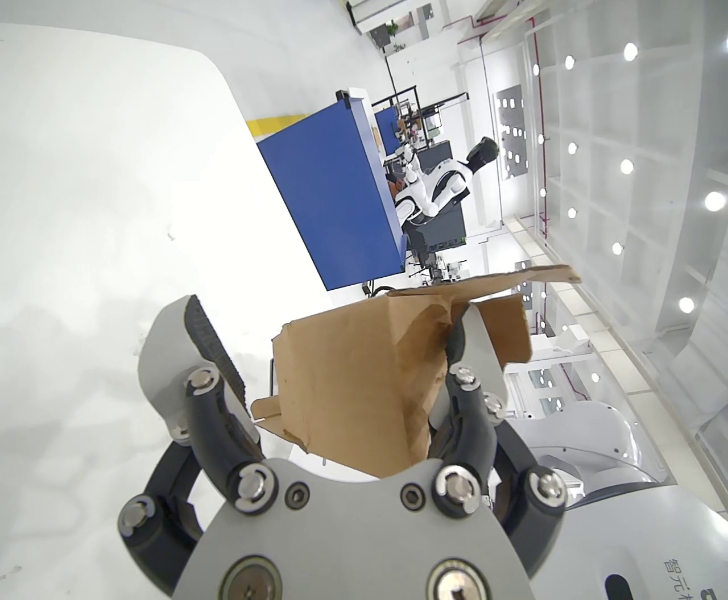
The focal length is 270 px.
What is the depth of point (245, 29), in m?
1.84
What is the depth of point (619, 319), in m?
5.87
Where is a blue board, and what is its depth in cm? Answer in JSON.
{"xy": [327, 171], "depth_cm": 90.8}
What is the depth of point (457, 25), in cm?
577.8
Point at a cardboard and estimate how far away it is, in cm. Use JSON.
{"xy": [360, 371], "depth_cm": 13.0}
